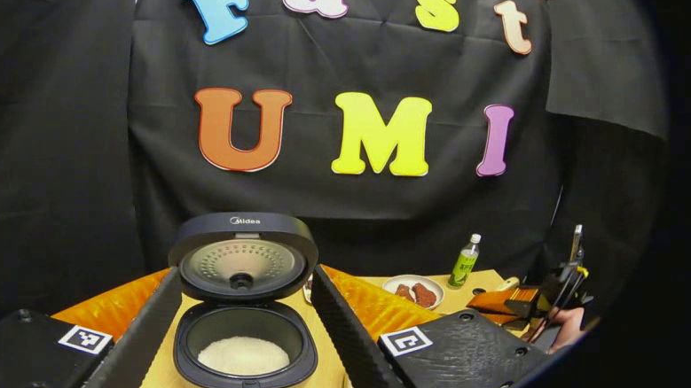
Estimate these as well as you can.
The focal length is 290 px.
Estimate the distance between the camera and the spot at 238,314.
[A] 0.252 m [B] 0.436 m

B

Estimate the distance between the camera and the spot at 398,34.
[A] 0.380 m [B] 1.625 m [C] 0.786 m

C

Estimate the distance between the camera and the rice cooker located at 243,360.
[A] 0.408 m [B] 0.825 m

A

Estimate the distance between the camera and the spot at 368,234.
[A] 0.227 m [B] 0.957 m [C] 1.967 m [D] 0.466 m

B

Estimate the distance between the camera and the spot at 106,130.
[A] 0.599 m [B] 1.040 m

A

